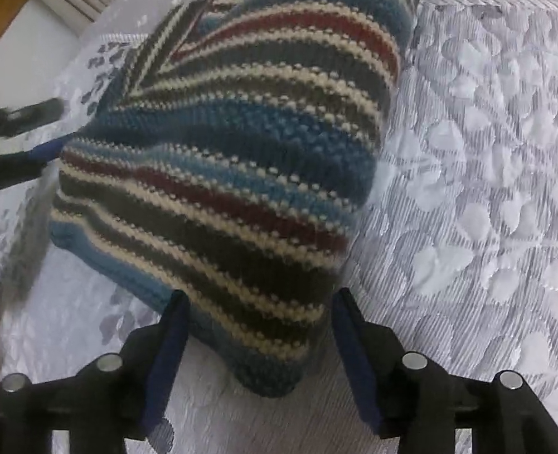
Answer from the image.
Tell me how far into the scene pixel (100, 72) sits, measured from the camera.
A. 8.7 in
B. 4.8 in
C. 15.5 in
C.
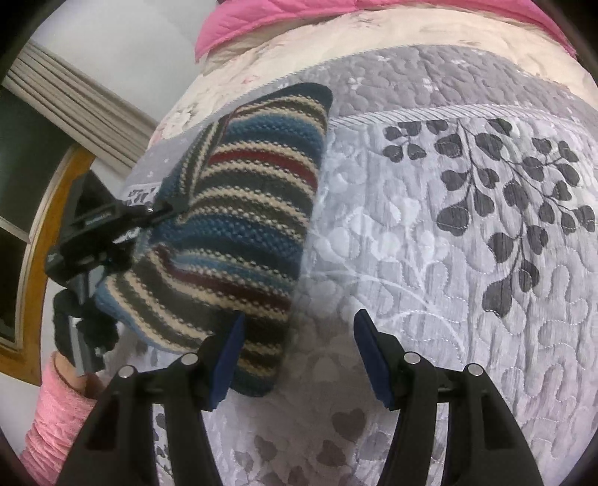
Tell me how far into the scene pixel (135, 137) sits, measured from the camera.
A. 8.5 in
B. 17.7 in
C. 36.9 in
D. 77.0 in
C.
